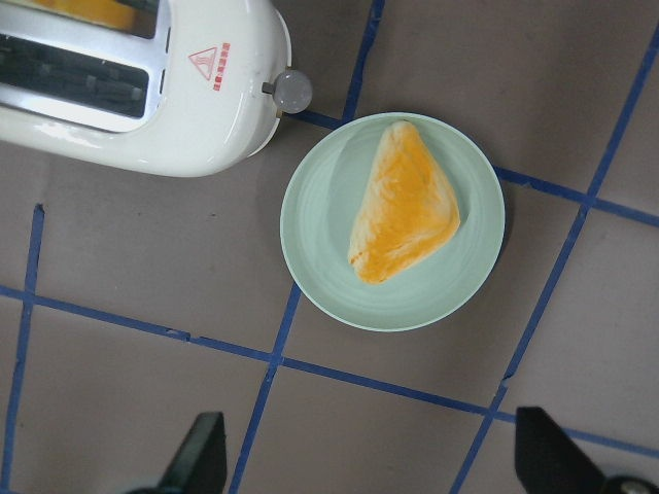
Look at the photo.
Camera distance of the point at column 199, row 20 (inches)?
Roughly 9.8 inches.
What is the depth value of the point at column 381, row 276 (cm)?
43.0 centimeters.
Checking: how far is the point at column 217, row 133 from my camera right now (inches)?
Maybe 10.6 inches.
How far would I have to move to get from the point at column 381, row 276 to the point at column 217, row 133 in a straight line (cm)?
My estimate is 21.5 centimeters.
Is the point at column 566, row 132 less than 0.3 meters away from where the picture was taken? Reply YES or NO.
NO
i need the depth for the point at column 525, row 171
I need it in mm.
The point at column 525, row 171 sits about 435 millimeters away.
